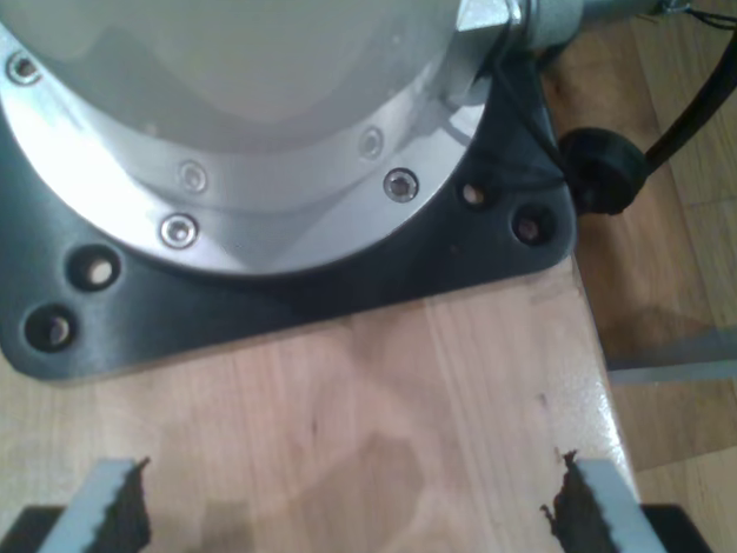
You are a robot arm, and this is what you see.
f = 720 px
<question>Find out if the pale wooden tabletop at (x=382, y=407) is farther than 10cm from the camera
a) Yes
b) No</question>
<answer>a</answer>
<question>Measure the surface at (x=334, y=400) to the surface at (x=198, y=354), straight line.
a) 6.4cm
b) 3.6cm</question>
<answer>b</answer>
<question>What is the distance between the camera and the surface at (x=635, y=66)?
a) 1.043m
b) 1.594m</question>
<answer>a</answer>
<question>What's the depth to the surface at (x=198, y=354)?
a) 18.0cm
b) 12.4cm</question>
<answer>a</answer>
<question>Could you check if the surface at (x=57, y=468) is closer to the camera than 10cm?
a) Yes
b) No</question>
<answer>b</answer>
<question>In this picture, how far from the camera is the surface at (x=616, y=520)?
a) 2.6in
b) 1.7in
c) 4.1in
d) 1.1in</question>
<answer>c</answer>
